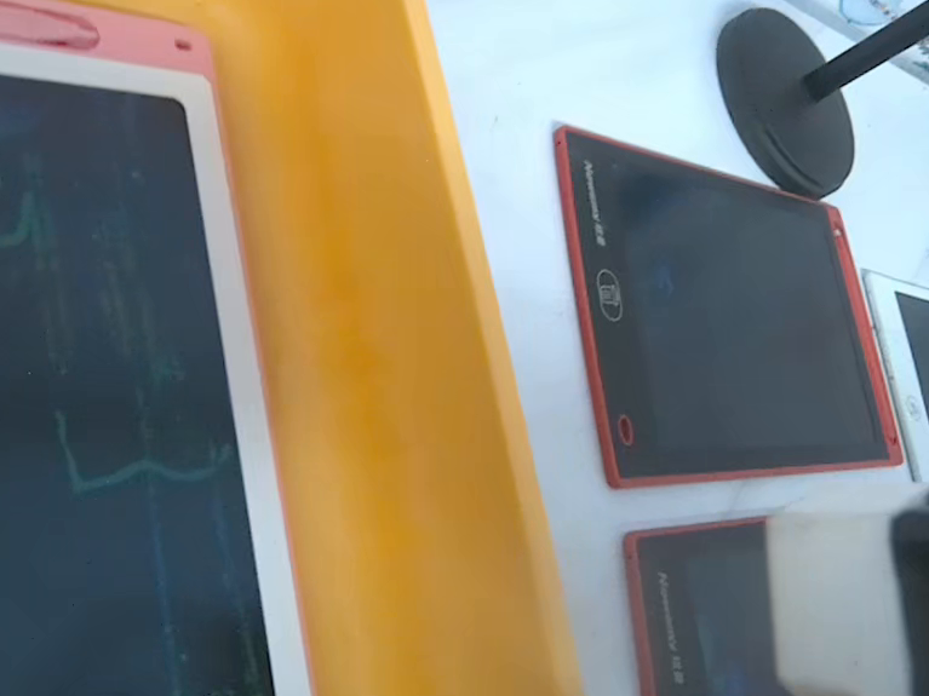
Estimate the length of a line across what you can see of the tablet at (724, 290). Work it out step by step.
Physical span ≈ 13.9 cm
Opposite edges: (705, 168), (754, 474)
Span in the image = √((754 − 705)² + (474 − 168)²) = 310 px
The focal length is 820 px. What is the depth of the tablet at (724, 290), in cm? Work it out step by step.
Depth = focal length × physical span ÷ span in the image = 820 × 13.9 ÷ 310 = 36.8 cm
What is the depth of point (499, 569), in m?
0.187
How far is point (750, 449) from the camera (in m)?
0.359
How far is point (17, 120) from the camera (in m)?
0.202
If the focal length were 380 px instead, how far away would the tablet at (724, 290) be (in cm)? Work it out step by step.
Depth = focal length × physical span ÷ span in the image = 380 × 13.9 ÷ 310 = 17.0 cm
